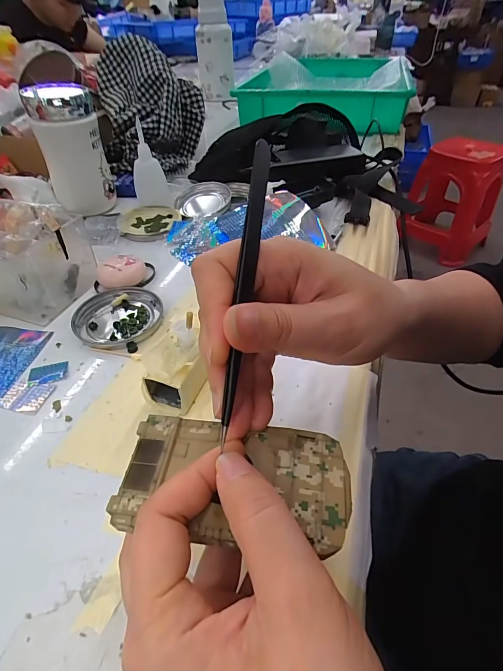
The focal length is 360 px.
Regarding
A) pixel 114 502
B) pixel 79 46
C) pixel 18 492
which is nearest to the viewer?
pixel 114 502

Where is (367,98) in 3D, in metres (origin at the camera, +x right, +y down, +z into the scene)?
(0.218, -0.445, 0.675)

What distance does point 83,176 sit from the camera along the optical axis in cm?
46.2

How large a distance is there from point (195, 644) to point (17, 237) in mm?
358

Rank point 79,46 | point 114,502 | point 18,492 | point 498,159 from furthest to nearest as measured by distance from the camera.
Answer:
point 498,159 → point 79,46 → point 18,492 → point 114,502

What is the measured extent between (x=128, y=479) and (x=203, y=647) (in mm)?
71

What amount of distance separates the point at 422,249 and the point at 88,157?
62.23 inches

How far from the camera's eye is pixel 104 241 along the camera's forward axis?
43.1 centimetres

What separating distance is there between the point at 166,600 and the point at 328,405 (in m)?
0.17

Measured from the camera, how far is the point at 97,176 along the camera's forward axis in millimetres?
468

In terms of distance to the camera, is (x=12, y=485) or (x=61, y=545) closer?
(x=61, y=545)

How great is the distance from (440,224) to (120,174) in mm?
2077

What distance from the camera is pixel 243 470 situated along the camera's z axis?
139 millimetres

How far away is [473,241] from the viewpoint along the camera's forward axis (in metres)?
1.77

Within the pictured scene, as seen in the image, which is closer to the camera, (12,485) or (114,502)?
(114,502)

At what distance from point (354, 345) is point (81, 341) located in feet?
0.80

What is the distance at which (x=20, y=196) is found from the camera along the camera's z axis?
0.43 metres

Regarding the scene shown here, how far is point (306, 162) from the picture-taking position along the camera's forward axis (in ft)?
1.69

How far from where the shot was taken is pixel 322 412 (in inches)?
9.97

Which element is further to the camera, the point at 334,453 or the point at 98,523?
the point at 98,523

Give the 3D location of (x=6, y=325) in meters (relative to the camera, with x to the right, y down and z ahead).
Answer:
(-0.228, -0.009, 0.334)

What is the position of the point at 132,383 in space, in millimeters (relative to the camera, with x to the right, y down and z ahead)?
(-93, 38, 281)

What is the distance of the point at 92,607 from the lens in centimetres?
17.9
